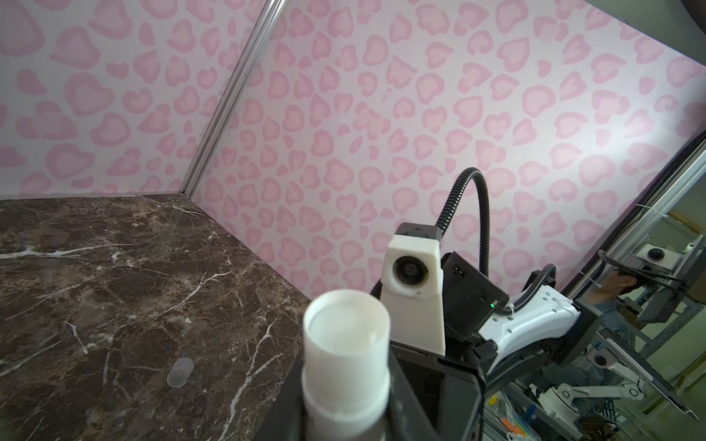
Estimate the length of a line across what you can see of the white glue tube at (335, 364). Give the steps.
Real size ≈ 2.1 cm
Edge pixels: (304, 364), (387, 365)
Size in the image = sqrt((387 - 304)^2 + (365 - 364)^2) = 83 px
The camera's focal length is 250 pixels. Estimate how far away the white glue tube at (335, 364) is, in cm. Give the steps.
Depth = focal length * real size / size in the image = 250 * 2.1 / 83 = 6.3 cm
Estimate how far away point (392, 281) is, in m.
0.163
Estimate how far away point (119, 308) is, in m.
0.374
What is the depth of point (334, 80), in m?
0.682
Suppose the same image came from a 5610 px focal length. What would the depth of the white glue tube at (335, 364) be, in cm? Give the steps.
Depth = focal length * real size / size in the image = 5610 * 2.1 / 83 = 141.9 cm
